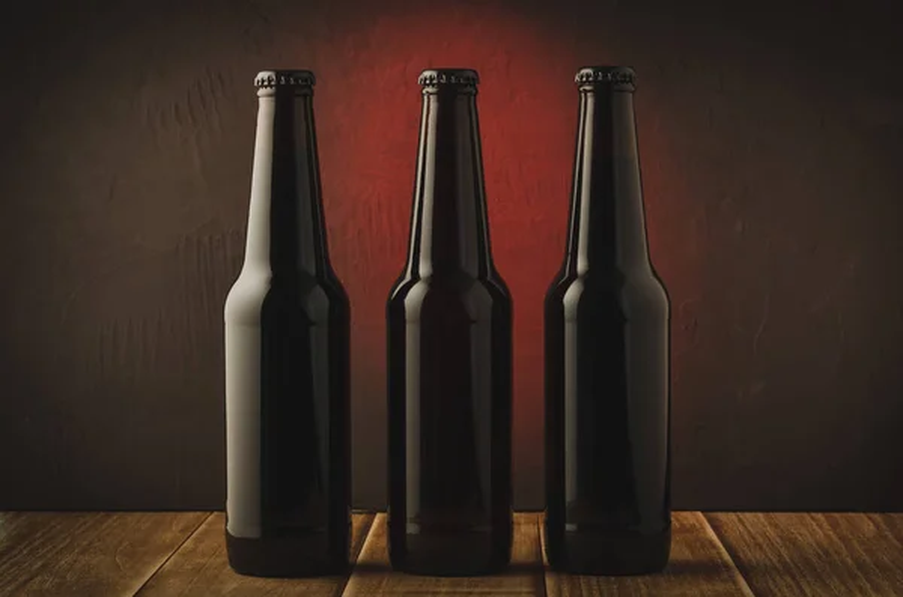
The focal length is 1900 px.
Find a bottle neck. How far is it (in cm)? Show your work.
Position in the image: (449, 190)
Edge pixels: (449, 89), (449, 271)
Size in the image = 271 - 89 = 182 px
True size ≈ 8.8 cm
Depth = focal length * true size / size in the image = 1900 * 8.8 / 182 = 91.9 cm
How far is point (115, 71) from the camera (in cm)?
106.2
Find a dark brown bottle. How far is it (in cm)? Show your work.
Position in the image: (450, 358)
Edge pixels: (450, 69), (450, 575)
Size in the image = 575 - 69 = 506 px
True size ≈ 24.2 cm
Depth = focal length * true size / size in the image = 1900 * 24.2 / 506 = 90.9 cm
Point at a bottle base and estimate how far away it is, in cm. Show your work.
Position in the image: (608, 552)
Edge pixels: (547, 552), (670, 552)
Size in the image = 670 - 547 = 123 px
True size ≈ 5.9 cm
Depth = focal length * true size / size in the image = 1900 * 5.9 / 123 = 91.1 cm
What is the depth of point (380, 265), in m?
1.06
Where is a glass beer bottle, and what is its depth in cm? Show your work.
Position in the image: (288, 355)
Edge pixels: (283, 71), (288, 572)
Size in the image = sqrt((288 - 283)^2 + (572 - 71)^2) = 501 px
True size ≈ 23.9 cm
Depth = focal length * true size / size in the image = 1900 * 23.9 / 501 = 90.6 cm
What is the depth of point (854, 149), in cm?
104.9
